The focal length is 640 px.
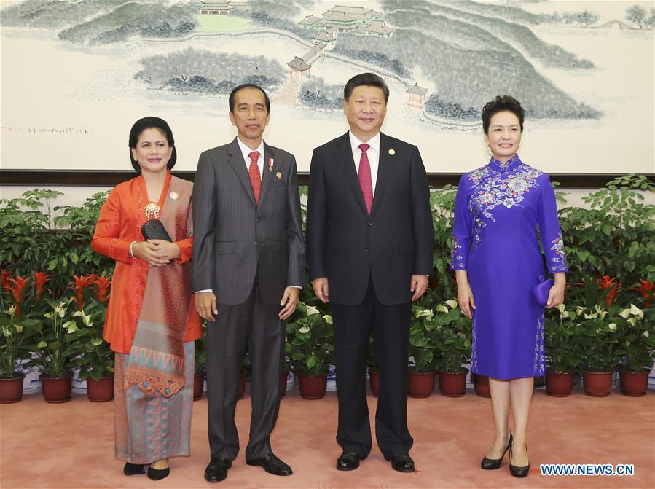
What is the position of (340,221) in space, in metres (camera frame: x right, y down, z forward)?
(0.06, -0.10, 2.72)

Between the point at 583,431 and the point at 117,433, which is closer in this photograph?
the point at 117,433

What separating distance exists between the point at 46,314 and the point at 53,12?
7.35ft

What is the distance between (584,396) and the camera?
392 cm

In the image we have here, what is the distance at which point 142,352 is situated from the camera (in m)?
2.55

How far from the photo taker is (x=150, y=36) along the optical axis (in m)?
4.63

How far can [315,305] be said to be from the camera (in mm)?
4148

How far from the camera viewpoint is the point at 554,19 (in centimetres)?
495

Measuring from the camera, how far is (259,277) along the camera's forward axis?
2.64 m

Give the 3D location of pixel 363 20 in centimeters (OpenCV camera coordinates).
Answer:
(27, -168, 479)

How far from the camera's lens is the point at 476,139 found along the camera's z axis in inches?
193

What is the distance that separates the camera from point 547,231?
105 inches

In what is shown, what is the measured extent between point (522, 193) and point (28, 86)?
366 cm

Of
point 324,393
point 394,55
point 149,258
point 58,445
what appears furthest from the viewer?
point 394,55

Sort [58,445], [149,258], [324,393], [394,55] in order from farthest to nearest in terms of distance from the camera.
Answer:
1. [394,55]
2. [324,393]
3. [58,445]
4. [149,258]

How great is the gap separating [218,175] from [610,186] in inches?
120

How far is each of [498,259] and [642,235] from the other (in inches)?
92.2

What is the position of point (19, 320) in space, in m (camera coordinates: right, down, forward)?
(-1.83, 0.45, 3.79)

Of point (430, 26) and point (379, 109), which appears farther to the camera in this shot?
point (430, 26)

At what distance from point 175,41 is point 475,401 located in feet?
10.6

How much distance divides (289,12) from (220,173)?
2.54m

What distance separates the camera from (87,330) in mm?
3723

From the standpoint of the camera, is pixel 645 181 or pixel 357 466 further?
pixel 645 181
